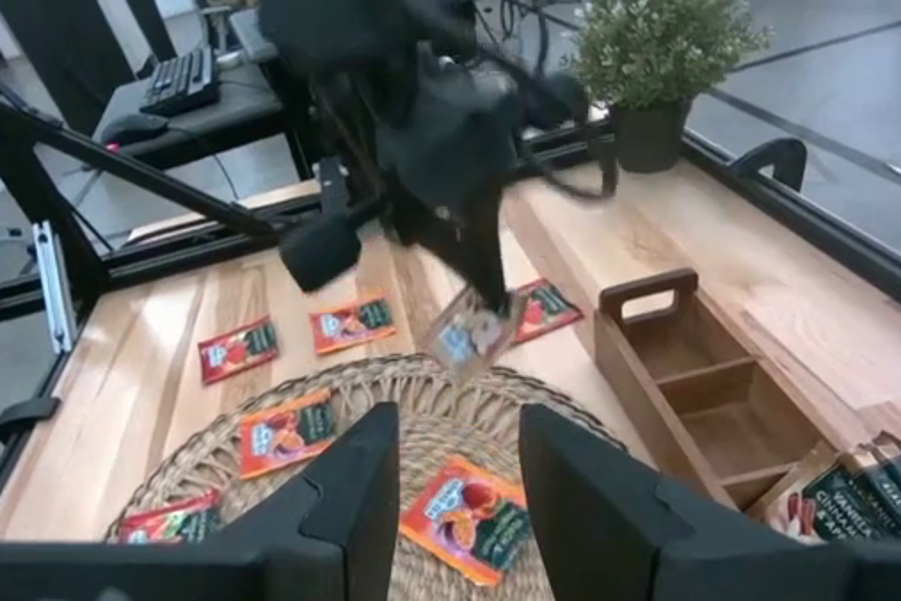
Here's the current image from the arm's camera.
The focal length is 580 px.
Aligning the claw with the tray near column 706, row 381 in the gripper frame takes 6.9 inches to the right and 4.1 inches down.
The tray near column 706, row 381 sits 14.0 inches from the camera.
